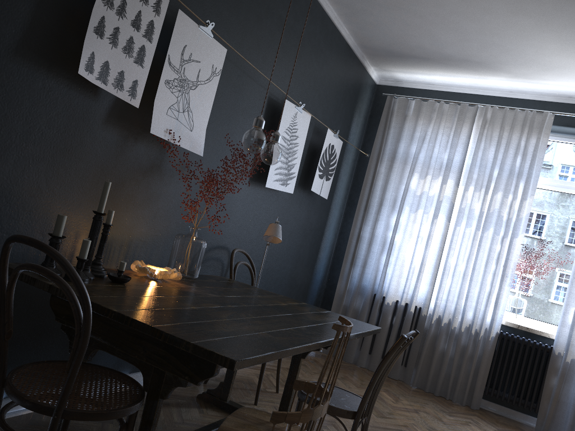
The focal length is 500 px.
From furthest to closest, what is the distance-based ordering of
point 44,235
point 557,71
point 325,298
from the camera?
point 325,298
point 557,71
point 44,235

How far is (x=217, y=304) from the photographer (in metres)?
2.22

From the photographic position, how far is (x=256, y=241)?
3.91 m

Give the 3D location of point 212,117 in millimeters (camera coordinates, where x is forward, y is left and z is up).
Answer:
(3085, 464, 656)

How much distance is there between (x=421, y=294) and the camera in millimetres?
4845

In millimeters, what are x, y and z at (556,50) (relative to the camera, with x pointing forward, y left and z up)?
(3839, -2071, 1336)

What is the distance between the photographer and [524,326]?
4509 millimetres

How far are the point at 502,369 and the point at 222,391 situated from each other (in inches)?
114

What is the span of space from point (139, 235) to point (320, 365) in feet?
8.24

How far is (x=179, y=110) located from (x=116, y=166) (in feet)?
1.51

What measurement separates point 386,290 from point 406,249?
1.53 feet

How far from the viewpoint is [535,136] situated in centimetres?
458

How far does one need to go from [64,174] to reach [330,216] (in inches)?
128

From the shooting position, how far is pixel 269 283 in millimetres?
4256

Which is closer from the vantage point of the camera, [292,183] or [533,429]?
[292,183]

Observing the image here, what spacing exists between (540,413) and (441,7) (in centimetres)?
344

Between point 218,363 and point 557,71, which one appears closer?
point 218,363

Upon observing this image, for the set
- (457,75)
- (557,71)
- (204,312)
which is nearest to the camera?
(204,312)

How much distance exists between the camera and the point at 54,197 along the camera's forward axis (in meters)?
2.22

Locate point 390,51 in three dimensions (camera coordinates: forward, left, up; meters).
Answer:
(4.66, -0.97, 1.61)

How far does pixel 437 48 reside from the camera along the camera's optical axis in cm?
434

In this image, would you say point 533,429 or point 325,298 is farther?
point 325,298

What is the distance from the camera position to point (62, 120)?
2174 millimetres
